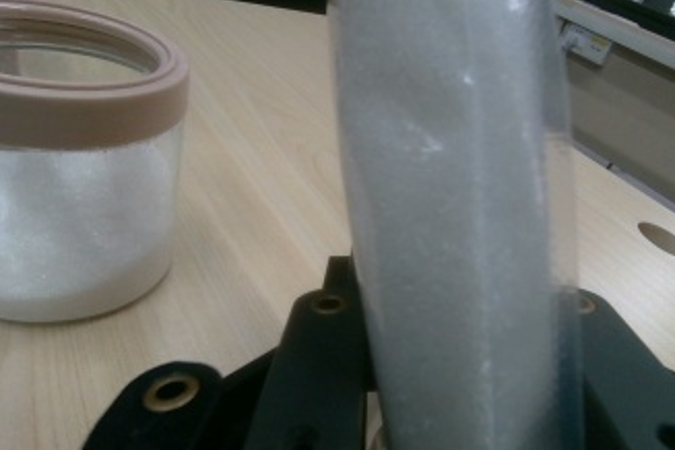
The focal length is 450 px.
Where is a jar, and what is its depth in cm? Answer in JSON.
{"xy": [56, 162], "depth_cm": 12.8}
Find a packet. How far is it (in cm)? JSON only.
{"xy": [459, 203], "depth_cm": 6.0}
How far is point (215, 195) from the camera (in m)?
0.255
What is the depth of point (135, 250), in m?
0.165
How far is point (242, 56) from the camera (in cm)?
43.2
